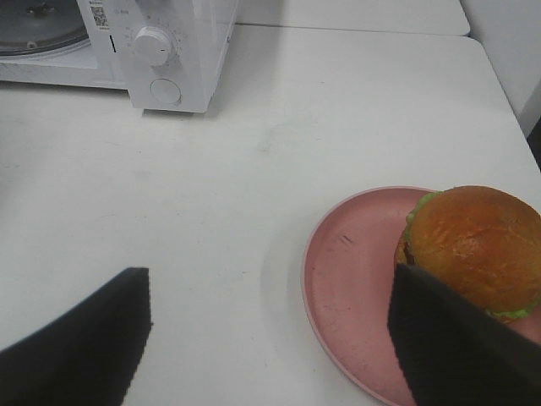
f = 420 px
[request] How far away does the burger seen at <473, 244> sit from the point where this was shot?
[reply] 28.9 cm
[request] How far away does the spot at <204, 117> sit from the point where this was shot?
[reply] 54.3 cm
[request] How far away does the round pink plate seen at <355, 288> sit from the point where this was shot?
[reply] 38.1 cm
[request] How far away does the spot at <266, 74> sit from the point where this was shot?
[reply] 60.9 cm
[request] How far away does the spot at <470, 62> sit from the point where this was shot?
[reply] 63.7 cm
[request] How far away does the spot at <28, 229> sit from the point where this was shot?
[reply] 42.4 cm
